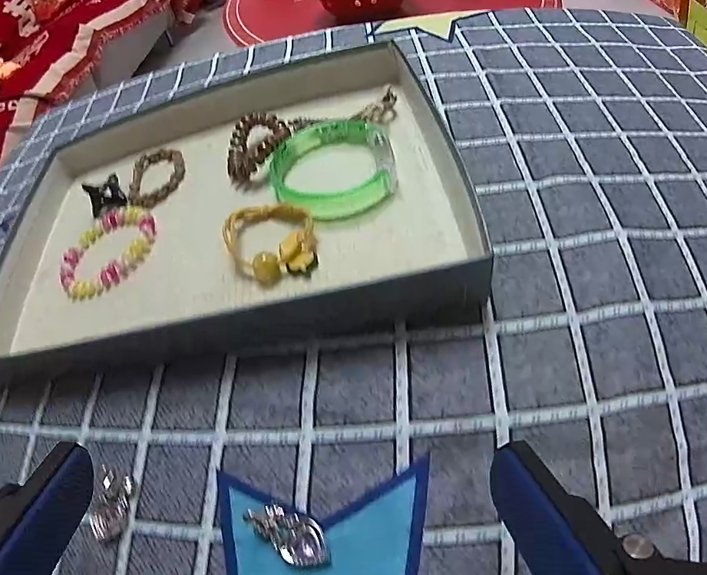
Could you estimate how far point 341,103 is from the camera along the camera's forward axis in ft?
1.057

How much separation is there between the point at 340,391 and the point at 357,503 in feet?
0.158

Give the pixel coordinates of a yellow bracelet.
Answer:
(272,249)

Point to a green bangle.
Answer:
(334, 173)

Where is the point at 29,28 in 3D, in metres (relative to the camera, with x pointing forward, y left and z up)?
(1.459, 1.342, 1.162)

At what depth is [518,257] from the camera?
219mm

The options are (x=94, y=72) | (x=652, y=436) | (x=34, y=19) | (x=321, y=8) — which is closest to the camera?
(x=652, y=436)

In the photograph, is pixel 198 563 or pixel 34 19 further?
pixel 34 19

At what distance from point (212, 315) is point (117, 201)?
165 millimetres

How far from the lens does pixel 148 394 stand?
210mm

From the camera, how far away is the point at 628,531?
0.137 metres

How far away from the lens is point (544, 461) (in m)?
0.162

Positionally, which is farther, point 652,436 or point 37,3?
point 37,3

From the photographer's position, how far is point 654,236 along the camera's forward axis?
0.211 meters

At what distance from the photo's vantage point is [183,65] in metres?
0.436

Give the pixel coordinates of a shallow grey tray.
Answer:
[226,330]

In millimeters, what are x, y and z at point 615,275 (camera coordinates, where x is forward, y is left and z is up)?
(202, -127, 7)

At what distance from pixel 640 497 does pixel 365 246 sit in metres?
0.173

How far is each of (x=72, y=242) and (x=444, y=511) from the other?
0.293m

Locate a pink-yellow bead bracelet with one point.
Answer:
(107,257)

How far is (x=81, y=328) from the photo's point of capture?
0.790ft
